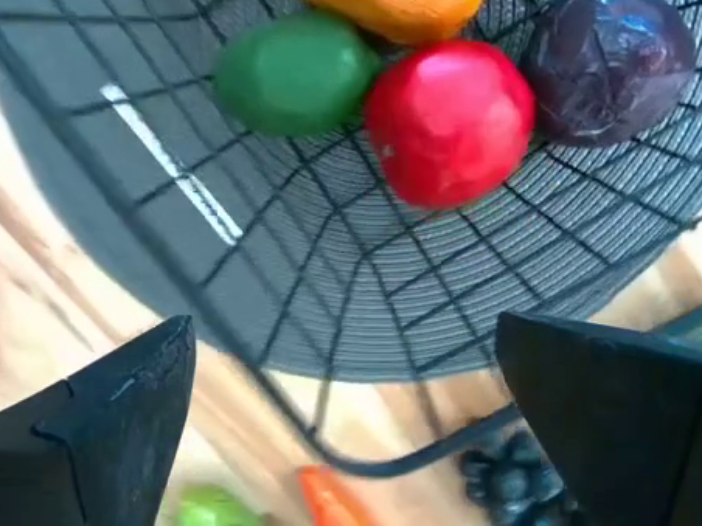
Could you check whether the gripper is right or left of the purple onion in this image?
Left.
is the red tomato at (455, 115) too far away for the fingertips if they can only reach 0.05m?
Yes.
Which vertical direction in the image leads the gripper away from the purple onion?
Down.
